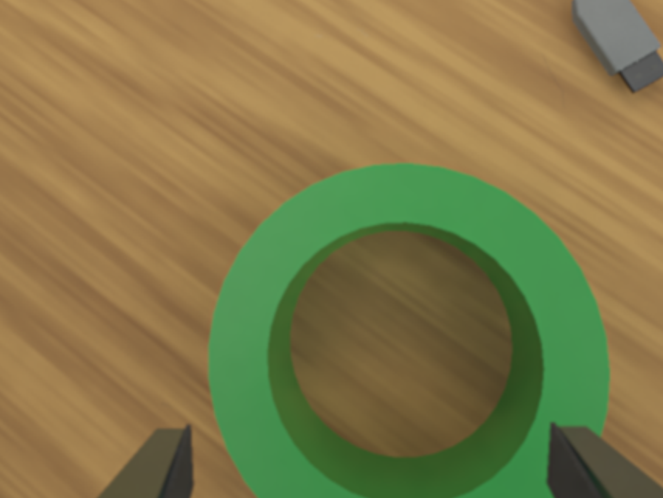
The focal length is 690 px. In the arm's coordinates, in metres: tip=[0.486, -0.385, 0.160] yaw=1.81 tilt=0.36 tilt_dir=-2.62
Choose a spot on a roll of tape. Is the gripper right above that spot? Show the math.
Roll of tape: at (460, 473)
Where the gripper would land: (377, 364)
Offset right in the image ≈ 0.023 m
Offset up in the image ≈ -0.026 m
Image right, in the arm's axes = (cos(yaw), sin(yaw)) = (cos(1.81), sin(1.81)) = (-0.237, 0.972)
Image up, in the arm's axes = (-sin(yaw), cos(yaw)) = (-0.972, -0.237)
Move = offset right × image right + offset up × image up = 0.023 × (-0.237, 0.972) + (-0.026) × (-0.972, -0.237) = (0.020, 0.029) m
Goal = tip + move = (0.486, -0.385) + (0.020, 0.029) = (0.506, -0.356) m
Length of the move = √(0.020² + 0.029²) = 0.035 m
Lined up (within 0.02 m)? 0.035 ≥ 0.02, so no
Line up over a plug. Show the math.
Plug: at (618, 36)
Where the gripper would land: (377, 364)
Offset right in the image ≈ 0.085 m
Offset up in the image ≈ 0.111 m
Image right, in the arm's axes = (cos(yaw), sin(yaw)) = (cos(1.81), sin(1.81)) = (-0.237, 0.972)
Image up, in the arm's axes = (-sin(yaw), cos(yaw)) = (-0.972, -0.237)
Move = offset right × image right + offset up × image up = 0.085 × (-0.237, 0.972) + 0.111 × (-0.972, -0.237) = (-0.128, 0.056) m
Goal = tip + move = (0.486, -0.385) + (-0.128, 0.056) = (0.358, -0.329) m
Length of the move = √((-0.128)² + 0.056²) = 0.140 m
Lined up before moving (within 0.02 m)? 0.140 ≥ 0.02, so no
